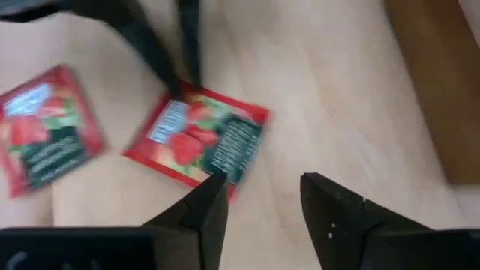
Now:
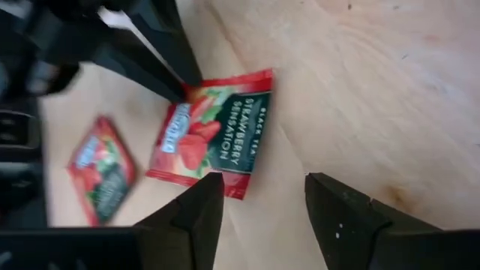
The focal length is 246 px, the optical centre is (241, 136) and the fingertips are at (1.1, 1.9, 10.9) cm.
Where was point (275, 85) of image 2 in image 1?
[267, 123]
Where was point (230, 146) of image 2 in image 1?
[222, 157]
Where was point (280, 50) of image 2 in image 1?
[277, 96]
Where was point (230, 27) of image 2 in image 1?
[242, 55]
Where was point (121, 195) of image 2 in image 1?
[73, 163]
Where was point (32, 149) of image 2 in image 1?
out of view
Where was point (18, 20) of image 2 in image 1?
out of view
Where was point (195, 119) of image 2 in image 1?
[191, 121]
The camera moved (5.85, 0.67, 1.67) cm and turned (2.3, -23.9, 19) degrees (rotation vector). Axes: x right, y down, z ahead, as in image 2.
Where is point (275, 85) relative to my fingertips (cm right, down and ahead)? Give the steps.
Same point in image 1: (267, 123)
Lens distortion: small
Without the rotation = (267, 123) rotated by (-2.3, 23.9, -19) degrees = (375, 104)
Shift in x = 375 - 275 = 100 px
Pixels from centre = 375 - 241 = 134 px
Depth = (focal length * move right - pixels from centre * move ahead) / shift = (246 * 5.85 - 134 * 1.67) / 100 = (1439.1 - 223.78) / 100 = 1215.32 / 100 = 12.2 cm
Right of the camera = (x - centre x) * depth / focal length = (275 - 241) * 12.2 / 246 = 1.7 cm
Down from the camera = (y - centre y) * depth / focal length = (85 - 136) * 12.2 / 246 = -2.5 cm
From the fingertips = (right, down, depth) - fingertips = (1.7, -2.5, 12.2) - (1.1, 1.9, 10.9) = (0.6, -4.4, 1.3) cm
If I closed now, would that point be between the fingertips? no
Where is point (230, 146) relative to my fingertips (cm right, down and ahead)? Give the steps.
Same point in image 1: (222, 157)
Lens distortion: small
Without the rotation = (222, 157) rotated by (-2.3, 23.9, -19) degrees = (337, 156)
Shift in x = 337 - 230 = 107 px
Pixels from centre = 337 - 241 = 96 px
Depth = (focal length * move right - pixels from centre * move ahead) / shift = (246 * 5.85 - 96 * 1.67) / 107 = (1439.1 - 160.32) / 107 = 1278.78 / 107 = 12.0 cm
Right of the camera = (x - centre x) * depth / focal length = (230 - 241) * 12.0 / 246 = -0.5 cm
Down from the camera = (y - centre y) * depth / focal length = (146 - 136) * 12.0 / 246 = 0.5 cm
From the fingertips = (right, down, depth) - fingertips = (-0.5, 0.5, 12.0) - (1.1, 1.9, 10.9) = (-1.6, -1.4, 1.1) cm
If I closed now, would that point be between the fingertips? maybe
